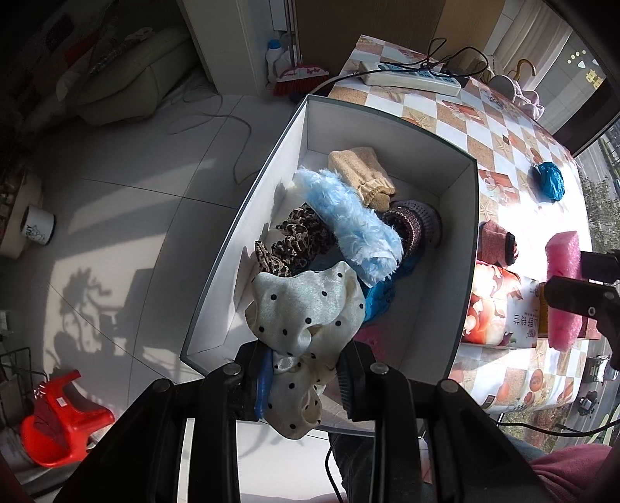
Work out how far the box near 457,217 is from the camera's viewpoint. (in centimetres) About 21.9 centimetres.
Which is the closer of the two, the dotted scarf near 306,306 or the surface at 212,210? That's the dotted scarf near 306,306.
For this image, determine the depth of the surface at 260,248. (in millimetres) I'd estimate 203 millimetres.
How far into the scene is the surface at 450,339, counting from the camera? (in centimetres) 16.4 centimetres from the camera.
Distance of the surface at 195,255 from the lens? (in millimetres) It's 854 millimetres away.
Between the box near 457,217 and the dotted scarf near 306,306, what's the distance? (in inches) I'd say 8.7 inches.
